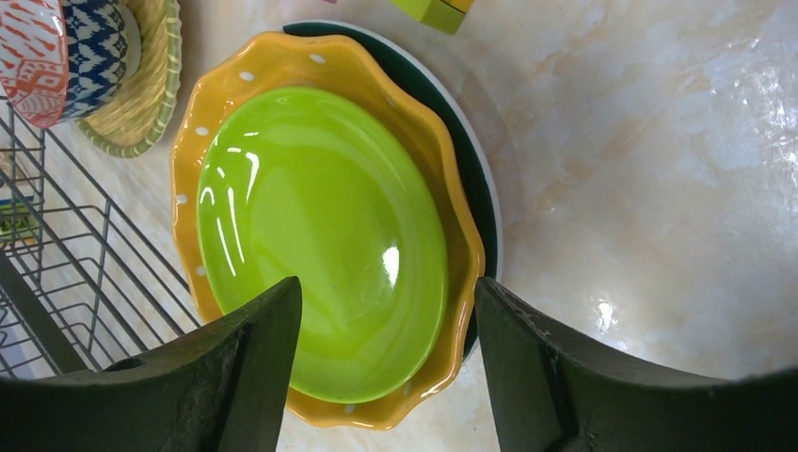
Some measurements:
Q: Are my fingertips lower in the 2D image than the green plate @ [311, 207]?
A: Yes.
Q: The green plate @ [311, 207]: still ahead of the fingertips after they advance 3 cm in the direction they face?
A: Yes.
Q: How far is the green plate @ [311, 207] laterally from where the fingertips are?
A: 0.038 m left.
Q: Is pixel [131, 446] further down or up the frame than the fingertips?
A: Down.
